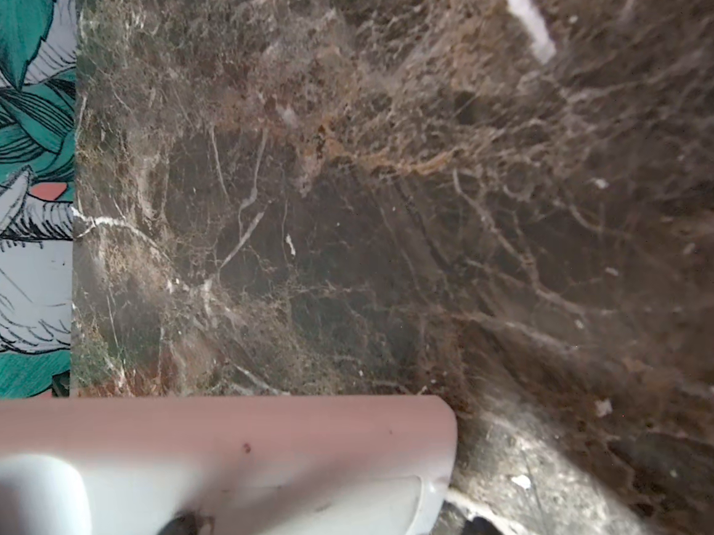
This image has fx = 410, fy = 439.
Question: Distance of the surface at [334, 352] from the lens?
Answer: In this image, the depth of the surface at [334, 352] is roughly 16.5 cm.

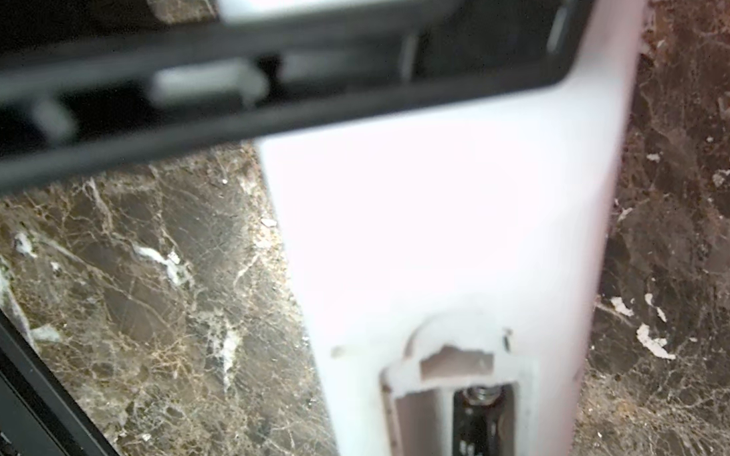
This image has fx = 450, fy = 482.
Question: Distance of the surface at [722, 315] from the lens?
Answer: In this image, the depth of the surface at [722, 315] is roughly 16.9 cm.

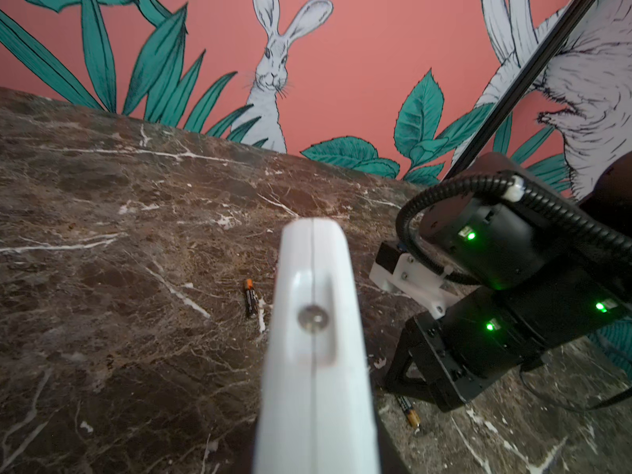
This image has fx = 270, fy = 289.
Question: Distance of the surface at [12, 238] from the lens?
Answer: In this image, the depth of the surface at [12, 238] is roughly 24.6 cm.

